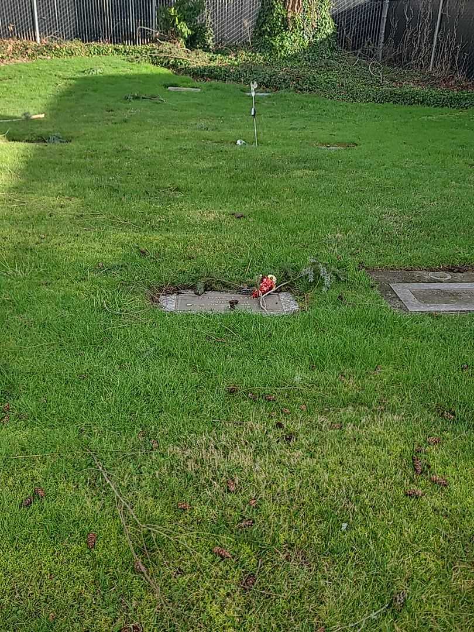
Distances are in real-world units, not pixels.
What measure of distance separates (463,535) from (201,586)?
90 cm

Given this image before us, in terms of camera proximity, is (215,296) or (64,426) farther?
(215,296)

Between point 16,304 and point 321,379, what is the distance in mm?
1836

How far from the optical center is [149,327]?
3.07 m

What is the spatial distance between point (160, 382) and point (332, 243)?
2125 mm

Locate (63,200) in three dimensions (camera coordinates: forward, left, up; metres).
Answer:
(5.03, 1.56, 1.04)

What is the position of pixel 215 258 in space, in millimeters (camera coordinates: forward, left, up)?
(3920, 149, 403)

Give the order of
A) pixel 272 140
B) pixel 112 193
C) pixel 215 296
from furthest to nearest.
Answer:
1. pixel 272 140
2. pixel 112 193
3. pixel 215 296

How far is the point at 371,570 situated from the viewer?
70.2 inches

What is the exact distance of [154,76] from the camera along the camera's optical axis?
501 inches

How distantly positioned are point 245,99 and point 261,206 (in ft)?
22.8

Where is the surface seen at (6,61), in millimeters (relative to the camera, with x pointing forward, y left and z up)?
(13375, 5497, 6070)

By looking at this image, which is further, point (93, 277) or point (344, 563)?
point (93, 277)

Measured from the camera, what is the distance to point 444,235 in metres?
4.52

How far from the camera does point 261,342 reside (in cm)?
298

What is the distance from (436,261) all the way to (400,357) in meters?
1.44

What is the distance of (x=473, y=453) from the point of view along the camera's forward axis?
7.47 feet

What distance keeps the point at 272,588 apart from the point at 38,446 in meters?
1.09

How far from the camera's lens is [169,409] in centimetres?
248

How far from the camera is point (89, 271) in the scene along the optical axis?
370cm

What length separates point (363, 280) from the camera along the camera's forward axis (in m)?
3.70

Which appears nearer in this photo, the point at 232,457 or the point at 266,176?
the point at 232,457

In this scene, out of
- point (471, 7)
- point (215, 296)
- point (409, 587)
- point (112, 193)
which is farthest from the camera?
point (471, 7)
